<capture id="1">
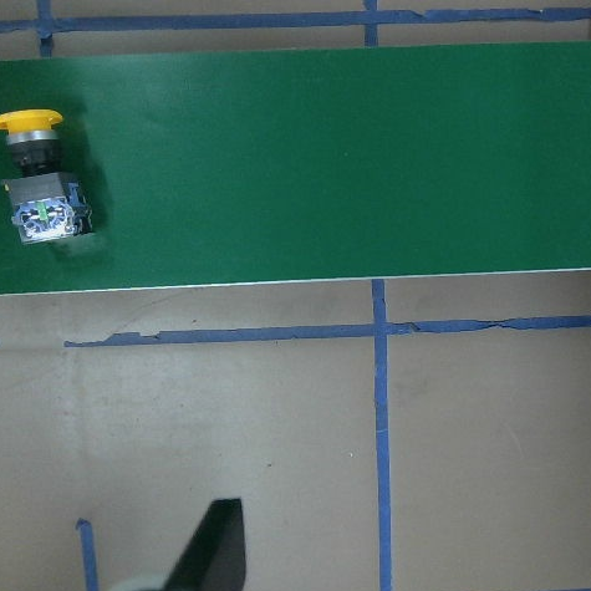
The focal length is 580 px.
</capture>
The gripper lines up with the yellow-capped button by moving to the left.
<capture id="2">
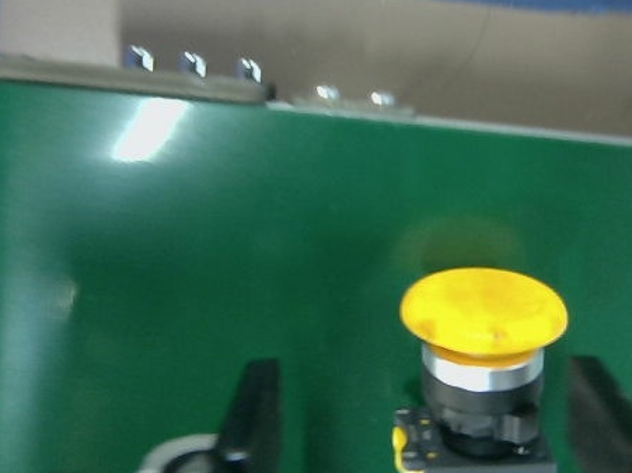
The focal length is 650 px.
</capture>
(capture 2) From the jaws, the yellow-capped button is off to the right as seen in the photo.
